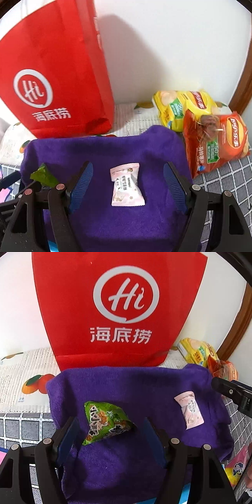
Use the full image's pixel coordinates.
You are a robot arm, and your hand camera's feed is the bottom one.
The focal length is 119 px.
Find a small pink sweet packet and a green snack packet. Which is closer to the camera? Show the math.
Small pink sweet packet: pixel (189, 415), depth ≈ 18.2 cm
Green snack packet: pixel (107, 422), depth ≈ 14.1 cm
Comparison: 14.1 < 18.2
Closer: green snack packet
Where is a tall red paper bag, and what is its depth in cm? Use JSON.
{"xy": [119, 310], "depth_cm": 13.2}
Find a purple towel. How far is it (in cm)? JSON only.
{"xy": [132, 387], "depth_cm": 20.9}
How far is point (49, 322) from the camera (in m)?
0.13
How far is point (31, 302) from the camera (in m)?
0.17
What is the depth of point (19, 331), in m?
0.21
